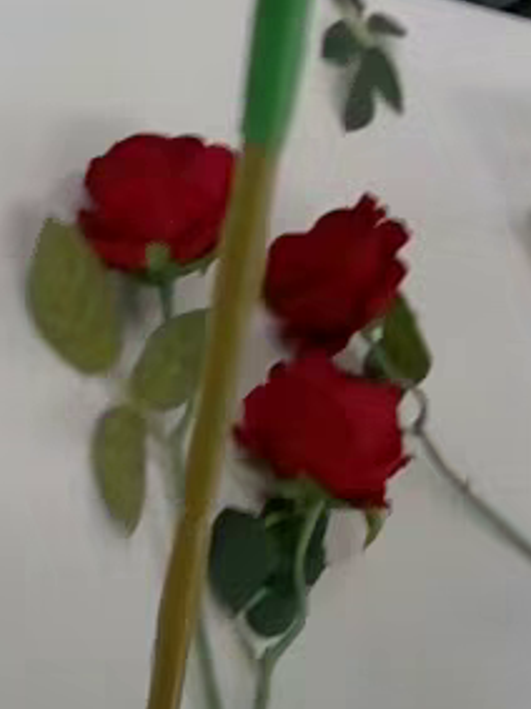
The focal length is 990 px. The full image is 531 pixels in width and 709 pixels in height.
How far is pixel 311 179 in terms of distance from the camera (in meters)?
0.656

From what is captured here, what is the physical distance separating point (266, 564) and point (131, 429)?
0.090m

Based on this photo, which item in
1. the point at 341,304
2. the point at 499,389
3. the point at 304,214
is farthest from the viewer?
the point at 499,389

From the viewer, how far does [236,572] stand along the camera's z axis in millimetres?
459

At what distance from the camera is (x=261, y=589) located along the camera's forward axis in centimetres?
46.8

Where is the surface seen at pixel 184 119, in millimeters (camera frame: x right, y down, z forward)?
(-48, -138, 573)

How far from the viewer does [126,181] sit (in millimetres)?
437

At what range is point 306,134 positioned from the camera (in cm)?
67.0

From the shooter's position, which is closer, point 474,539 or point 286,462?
point 286,462

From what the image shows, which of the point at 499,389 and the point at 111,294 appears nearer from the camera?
the point at 111,294

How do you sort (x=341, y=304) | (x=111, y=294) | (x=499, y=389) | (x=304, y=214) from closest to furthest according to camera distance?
(x=111, y=294)
(x=341, y=304)
(x=304, y=214)
(x=499, y=389)

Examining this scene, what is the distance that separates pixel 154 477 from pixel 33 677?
0.113 meters

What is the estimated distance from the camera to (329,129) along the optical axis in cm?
69.6

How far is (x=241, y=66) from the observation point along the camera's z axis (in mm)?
639

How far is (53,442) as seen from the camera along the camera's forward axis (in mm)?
420

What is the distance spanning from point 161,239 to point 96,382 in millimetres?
73

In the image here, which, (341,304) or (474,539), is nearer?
(341,304)

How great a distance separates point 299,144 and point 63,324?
0.912 ft

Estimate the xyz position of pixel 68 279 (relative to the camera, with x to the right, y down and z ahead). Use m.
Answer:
(-0.088, -0.034, 0.435)

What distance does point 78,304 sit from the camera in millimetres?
440

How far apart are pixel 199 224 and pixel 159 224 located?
0.061 feet

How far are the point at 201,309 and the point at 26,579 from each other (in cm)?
18.9

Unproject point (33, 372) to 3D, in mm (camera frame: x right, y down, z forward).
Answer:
(-102, 8, 424)
